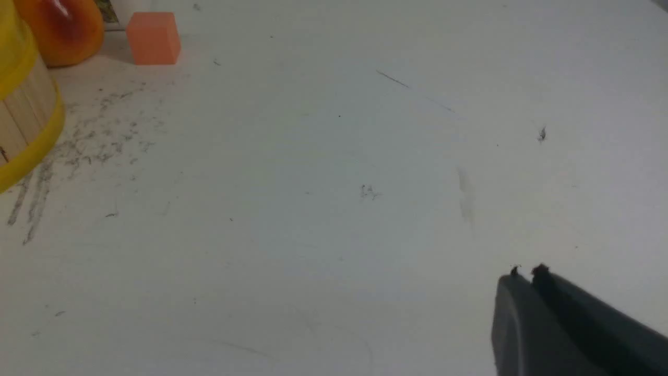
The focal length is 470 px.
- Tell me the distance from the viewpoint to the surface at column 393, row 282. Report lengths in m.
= 0.269
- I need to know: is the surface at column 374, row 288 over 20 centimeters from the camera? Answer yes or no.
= Yes.
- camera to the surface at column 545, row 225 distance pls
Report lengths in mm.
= 304
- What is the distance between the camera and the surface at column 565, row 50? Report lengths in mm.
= 484
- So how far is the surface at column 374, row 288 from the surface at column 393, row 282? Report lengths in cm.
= 1.2
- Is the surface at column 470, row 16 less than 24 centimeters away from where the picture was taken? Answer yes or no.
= No.
